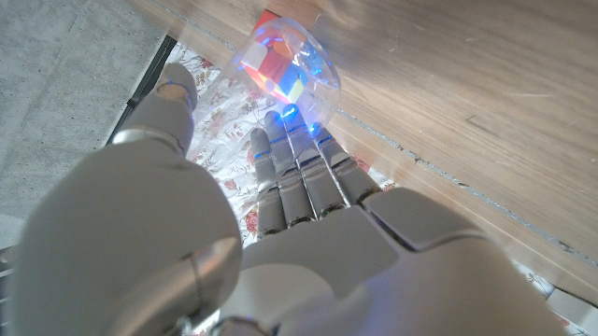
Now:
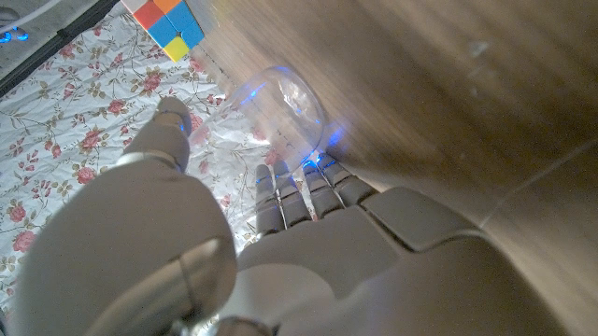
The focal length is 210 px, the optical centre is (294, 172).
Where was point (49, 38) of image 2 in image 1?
[122, 111]
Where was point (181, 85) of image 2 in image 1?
[243, 117]
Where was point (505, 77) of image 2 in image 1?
out of view
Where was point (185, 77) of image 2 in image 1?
[244, 107]
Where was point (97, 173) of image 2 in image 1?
hidden
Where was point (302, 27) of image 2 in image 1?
out of view
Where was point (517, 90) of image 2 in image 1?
out of view
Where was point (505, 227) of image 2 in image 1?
out of view
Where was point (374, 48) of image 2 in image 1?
out of view
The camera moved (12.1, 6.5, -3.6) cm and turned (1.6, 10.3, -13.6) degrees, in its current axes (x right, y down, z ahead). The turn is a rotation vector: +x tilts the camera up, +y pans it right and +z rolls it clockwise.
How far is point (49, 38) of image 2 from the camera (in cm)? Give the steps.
Match in image 1: (122, 111)
Lens distortion: small, but non-square pixels can throw off triangulation
Depth ~ 71.9 cm
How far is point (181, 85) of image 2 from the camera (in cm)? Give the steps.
Match in image 1: (243, 117)
Lens distortion: small, but non-square pixels can throw off triangulation
Depth ~ 65.0 cm
